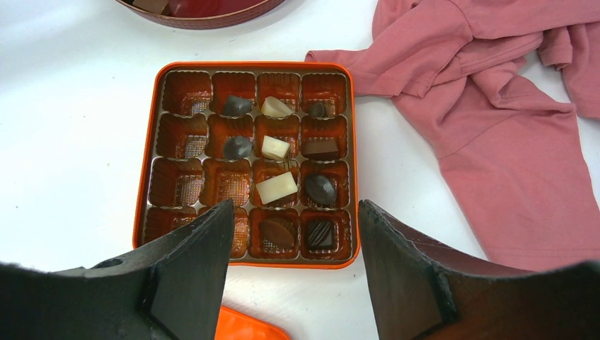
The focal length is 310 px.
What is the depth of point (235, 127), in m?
0.29
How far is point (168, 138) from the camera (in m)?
0.28
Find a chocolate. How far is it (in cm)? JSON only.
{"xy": [319, 188], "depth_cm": 28.9}
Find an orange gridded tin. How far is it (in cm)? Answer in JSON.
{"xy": [190, 178], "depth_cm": 29.5}
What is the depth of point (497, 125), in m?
0.33
